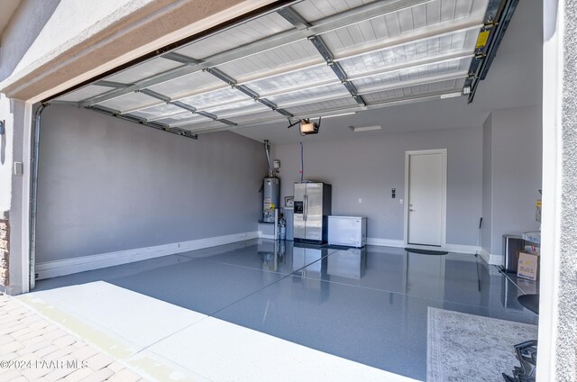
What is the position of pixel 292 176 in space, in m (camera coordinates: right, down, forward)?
(0.13, -0.46, 8.34)

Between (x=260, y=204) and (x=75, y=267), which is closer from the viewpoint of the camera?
(x=75, y=267)

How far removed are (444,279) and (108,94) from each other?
18.0 ft

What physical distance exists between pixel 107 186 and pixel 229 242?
3.22 meters

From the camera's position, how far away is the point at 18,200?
3.19 metres

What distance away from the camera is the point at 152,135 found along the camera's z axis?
529 centimetres

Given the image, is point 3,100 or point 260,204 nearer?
point 3,100

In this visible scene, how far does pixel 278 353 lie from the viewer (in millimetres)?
2104

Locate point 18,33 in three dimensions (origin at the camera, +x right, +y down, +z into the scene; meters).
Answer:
(-2.97, -1.73, 2.97)

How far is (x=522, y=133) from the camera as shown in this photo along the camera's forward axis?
489cm

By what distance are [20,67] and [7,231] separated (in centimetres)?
185

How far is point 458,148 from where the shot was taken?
249 inches

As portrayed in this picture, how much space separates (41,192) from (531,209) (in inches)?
311

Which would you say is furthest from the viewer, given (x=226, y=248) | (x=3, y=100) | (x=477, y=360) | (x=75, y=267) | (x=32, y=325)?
(x=226, y=248)

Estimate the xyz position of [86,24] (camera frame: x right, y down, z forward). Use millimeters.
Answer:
(-1466, -1205, 1955)

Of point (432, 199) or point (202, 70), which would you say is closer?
point (202, 70)

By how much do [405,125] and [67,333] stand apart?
21.6 ft

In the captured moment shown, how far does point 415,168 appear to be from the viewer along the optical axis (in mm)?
6828

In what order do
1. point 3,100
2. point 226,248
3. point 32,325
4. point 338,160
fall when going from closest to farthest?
1. point 32,325
2. point 3,100
3. point 226,248
4. point 338,160

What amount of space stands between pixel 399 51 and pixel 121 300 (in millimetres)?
3999

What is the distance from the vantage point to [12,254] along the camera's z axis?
3.16m

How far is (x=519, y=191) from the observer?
4.89 m

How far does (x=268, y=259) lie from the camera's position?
5.39 m
